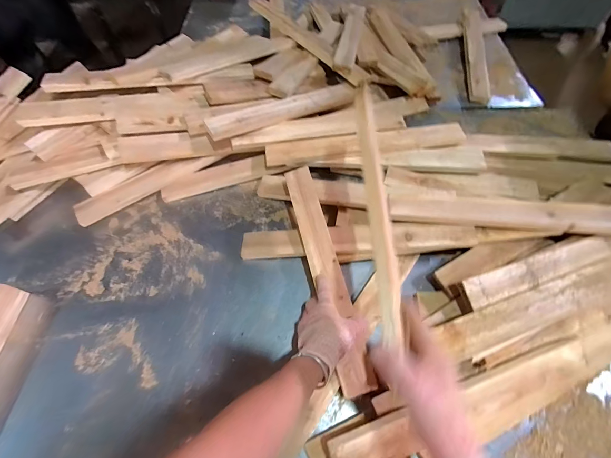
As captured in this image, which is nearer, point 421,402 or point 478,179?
point 421,402

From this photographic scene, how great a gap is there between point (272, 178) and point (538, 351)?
2.172 feet

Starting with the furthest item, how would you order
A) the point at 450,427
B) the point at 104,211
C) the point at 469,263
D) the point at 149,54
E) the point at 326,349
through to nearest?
the point at 149,54, the point at 104,211, the point at 469,263, the point at 326,349, the point at 450,427

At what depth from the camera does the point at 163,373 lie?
554mm

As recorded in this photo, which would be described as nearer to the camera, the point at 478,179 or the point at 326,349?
the point at 326,349

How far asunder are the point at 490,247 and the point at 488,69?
30.98 inches

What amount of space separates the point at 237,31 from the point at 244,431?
111.1 cm

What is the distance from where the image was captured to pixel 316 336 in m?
0.47

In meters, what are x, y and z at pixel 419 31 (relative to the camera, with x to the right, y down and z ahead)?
(0.414, -0.719, 1.073)

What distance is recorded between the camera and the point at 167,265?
669 millimetres

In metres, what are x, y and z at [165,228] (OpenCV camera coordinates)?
(-0.342, -0.001, 0.720)

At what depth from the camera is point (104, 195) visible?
0.73 metres

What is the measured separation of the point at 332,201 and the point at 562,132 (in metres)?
0.80

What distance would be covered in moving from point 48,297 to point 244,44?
0.89 m

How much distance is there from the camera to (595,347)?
1.822 feet

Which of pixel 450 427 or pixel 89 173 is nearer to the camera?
pixel 450 427

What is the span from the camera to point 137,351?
0.57 meters

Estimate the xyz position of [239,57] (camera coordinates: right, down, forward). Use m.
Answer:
(-0.199, -0.518, 0.887)

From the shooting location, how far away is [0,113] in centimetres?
74.6

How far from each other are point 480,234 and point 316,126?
1.558ft

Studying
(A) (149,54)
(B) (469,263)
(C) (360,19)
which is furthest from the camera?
(C) (360,19)

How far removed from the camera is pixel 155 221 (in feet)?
2.39

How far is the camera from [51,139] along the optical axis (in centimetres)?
70.4
